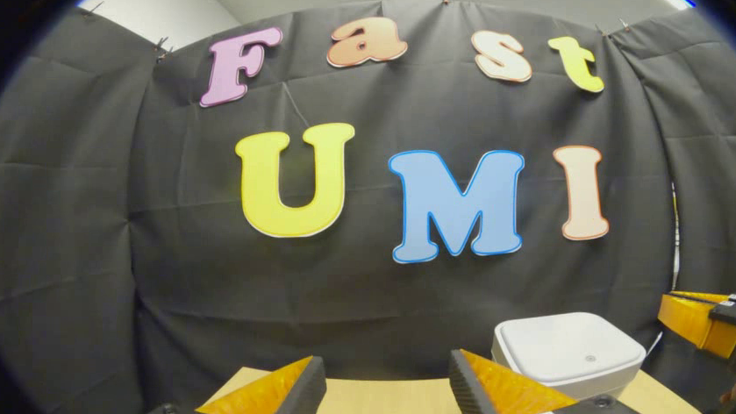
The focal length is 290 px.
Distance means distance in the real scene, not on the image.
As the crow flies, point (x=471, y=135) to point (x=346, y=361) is eight hundred fifty-three millimetres.
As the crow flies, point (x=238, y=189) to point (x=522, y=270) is eight hundred eighty-two millimetres.
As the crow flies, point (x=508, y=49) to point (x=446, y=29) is two hundred forty-four millimetres.
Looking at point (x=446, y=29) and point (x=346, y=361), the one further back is point (x=446, y=29).
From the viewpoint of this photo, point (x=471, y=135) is seven hundred seventy-four millimetres away.
